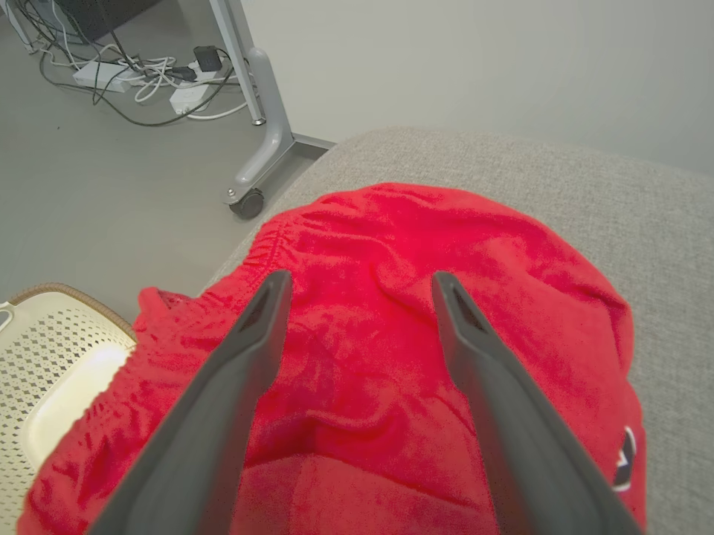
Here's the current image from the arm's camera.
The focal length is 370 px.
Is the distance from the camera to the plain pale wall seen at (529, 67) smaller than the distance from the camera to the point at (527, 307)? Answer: no
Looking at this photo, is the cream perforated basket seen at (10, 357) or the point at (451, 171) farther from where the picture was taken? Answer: the cream perforated basket seen at (10, 357)
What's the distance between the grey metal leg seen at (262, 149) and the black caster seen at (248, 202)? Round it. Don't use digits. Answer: twelve centimetres
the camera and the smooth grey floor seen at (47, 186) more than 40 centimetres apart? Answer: yes
